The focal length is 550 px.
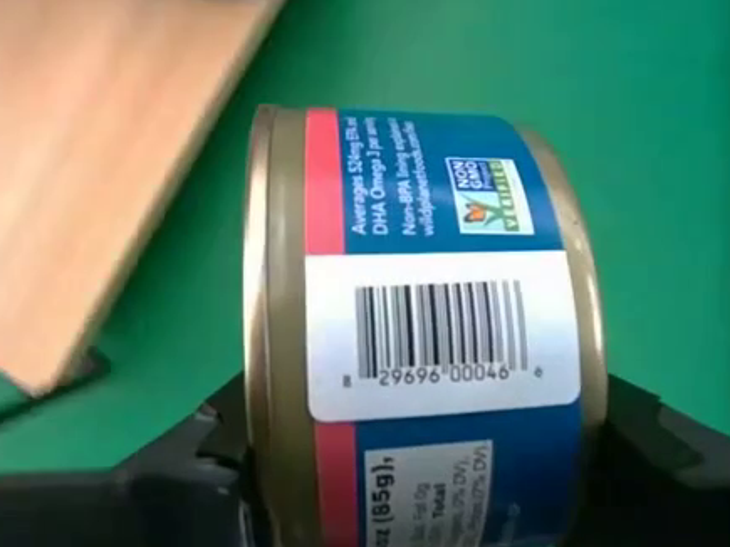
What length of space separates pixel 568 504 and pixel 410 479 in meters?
0.024

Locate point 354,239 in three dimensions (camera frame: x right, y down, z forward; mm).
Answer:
(-1, -4, 69)

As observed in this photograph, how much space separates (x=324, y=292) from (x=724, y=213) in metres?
0.250

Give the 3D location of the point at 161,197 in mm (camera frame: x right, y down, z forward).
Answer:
(-78, -29, 209)

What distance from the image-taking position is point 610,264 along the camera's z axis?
249mm

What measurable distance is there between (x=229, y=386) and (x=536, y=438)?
44 millimetres

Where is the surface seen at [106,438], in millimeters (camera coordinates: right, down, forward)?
(-124, 79, 258)

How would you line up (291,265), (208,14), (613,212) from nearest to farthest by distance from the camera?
1. (291,265)
2. (208,14)
3. (613,212)

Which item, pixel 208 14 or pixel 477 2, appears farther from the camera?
pixel 477 2

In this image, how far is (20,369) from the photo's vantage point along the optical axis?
0.210 metres

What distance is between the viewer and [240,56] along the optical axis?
0.673 feet

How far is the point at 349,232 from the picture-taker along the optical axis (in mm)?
69

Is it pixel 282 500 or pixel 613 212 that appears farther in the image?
pixel 613 212

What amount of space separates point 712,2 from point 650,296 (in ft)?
0.439

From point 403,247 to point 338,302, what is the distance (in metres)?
0.011

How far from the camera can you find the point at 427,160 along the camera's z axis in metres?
0.078

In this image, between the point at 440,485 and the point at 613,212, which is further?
the point at 613,212

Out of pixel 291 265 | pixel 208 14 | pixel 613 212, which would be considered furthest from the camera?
pixel 613 212

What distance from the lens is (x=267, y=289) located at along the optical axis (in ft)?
0.218

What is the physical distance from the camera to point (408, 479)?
2.67 inches

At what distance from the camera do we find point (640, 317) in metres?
0.249

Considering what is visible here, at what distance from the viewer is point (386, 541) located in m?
0.072
